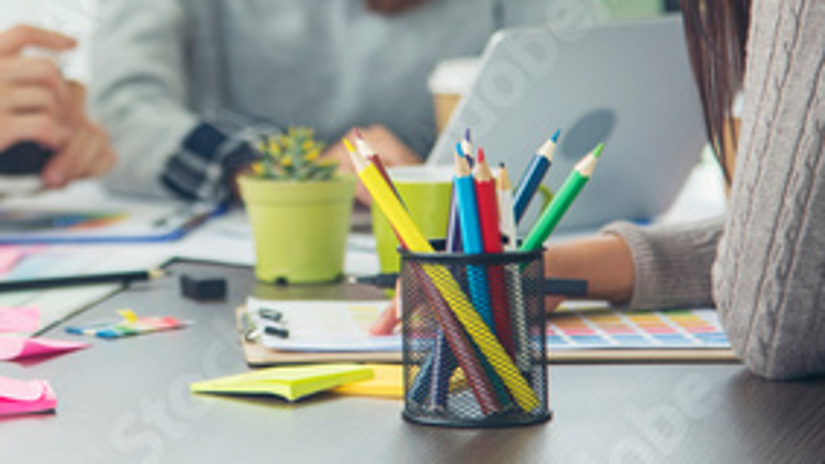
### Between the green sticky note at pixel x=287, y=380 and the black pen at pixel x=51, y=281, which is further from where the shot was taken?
The black pen.

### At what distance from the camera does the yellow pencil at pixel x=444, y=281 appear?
Around 1.080 meters.

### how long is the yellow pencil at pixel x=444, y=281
Around 0.176 meters.

